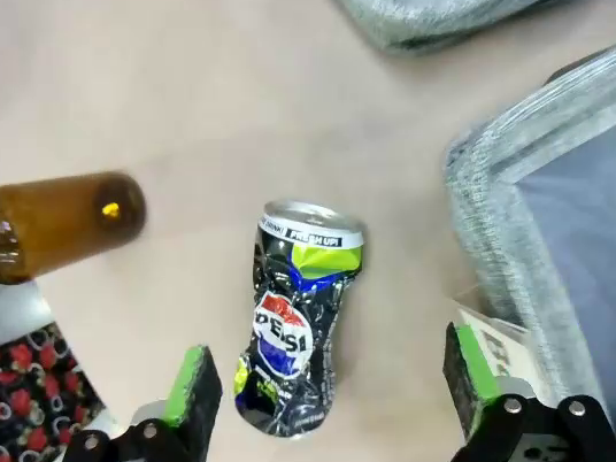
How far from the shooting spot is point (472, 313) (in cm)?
21.2

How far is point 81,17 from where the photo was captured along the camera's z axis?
266 mm

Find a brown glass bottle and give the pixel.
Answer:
[49, 225]

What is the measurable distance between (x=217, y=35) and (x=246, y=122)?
0.063 metres

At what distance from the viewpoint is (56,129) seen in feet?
0.939

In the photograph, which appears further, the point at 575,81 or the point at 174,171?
the point at 174,171

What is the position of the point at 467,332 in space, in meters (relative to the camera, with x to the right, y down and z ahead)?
(0.053, 0.034, 0.130)

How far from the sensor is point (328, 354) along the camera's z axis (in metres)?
0.228

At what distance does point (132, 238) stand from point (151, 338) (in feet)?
0.259

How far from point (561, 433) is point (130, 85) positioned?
30.4cm

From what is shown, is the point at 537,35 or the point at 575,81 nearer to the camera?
the point at 575,81

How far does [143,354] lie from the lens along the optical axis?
30.1 cm

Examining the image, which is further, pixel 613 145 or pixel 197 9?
pixel 197 9

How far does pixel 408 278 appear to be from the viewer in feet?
0.793

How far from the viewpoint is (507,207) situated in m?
0.214

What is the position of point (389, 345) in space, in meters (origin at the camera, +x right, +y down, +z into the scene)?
(0.051, 0.072, 0.252)

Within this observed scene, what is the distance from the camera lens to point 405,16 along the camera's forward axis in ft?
0.465

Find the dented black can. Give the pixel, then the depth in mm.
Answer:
(295,322), 212 mm

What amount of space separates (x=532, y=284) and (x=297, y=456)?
209mm
